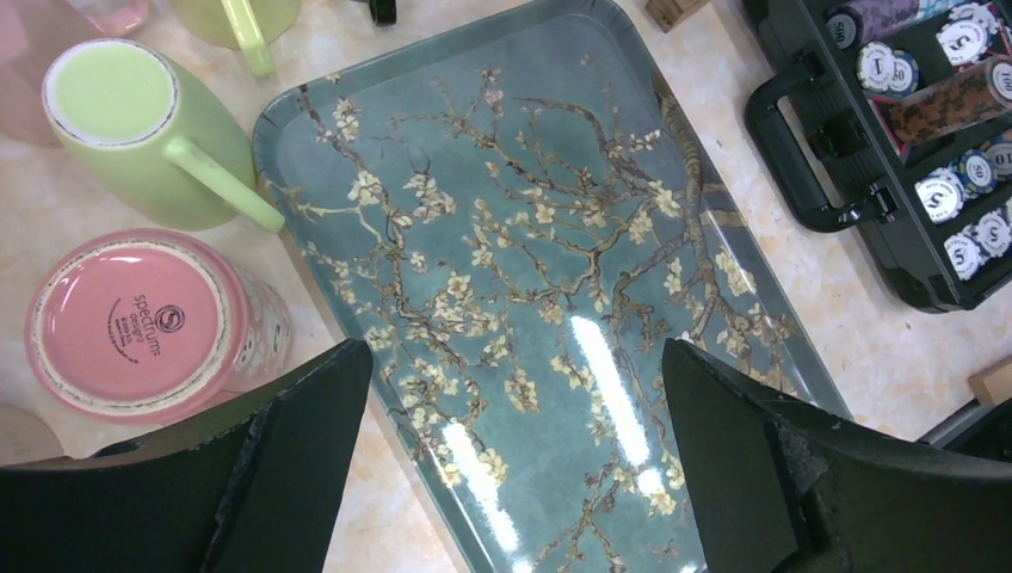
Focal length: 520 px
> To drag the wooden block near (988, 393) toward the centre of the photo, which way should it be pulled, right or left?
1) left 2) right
1) left
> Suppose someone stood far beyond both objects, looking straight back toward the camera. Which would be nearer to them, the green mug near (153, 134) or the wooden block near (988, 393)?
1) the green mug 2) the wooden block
2) the wooden block
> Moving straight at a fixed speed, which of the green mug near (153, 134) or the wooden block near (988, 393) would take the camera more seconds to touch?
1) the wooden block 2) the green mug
1) the wooden block
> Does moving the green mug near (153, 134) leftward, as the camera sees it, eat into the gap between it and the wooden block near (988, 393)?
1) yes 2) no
2) no
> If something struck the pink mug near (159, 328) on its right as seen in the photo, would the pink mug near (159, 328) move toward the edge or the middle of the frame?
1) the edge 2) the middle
1) the edge
